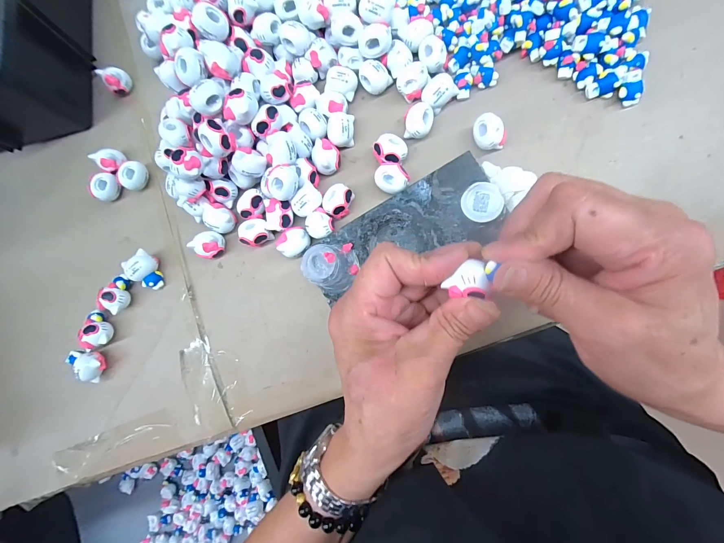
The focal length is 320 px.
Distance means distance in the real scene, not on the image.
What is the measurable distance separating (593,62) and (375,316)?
0.25m

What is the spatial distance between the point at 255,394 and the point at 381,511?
0.14 m

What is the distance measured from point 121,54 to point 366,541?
47.0cm

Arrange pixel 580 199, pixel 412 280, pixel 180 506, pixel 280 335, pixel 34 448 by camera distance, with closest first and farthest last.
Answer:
pixel 580 199 < pixel 412 280 < pixel 280 335 < pixel 34 448 < pixel 180 506

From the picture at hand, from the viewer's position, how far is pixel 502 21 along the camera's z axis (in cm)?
25.0

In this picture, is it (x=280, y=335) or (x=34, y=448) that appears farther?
(x=34, y=448)

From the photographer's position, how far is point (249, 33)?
26.9cm

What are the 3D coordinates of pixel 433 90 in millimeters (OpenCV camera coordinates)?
(56, -140, 251)

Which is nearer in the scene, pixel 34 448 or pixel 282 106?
pixel 282 106

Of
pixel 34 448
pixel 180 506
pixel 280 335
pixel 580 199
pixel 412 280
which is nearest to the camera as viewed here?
pixel 580 199

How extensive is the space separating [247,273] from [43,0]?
1.004 feet

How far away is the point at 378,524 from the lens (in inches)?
6.83

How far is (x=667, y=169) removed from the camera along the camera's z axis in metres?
0.23

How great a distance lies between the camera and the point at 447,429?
25.2cm

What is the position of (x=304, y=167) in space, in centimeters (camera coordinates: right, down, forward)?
(-4.6, -8.3, 26.0)

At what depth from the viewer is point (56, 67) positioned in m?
0.30

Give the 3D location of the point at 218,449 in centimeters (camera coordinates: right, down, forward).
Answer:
(-22.8, 28.4, 51.8)

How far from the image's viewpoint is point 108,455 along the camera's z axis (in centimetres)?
28.9

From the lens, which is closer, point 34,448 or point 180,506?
point 34,448

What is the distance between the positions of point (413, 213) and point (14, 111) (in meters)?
0.40

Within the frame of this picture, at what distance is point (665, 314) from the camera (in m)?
0.12

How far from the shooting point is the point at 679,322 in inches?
4.77

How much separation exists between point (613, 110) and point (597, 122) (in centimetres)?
1.3
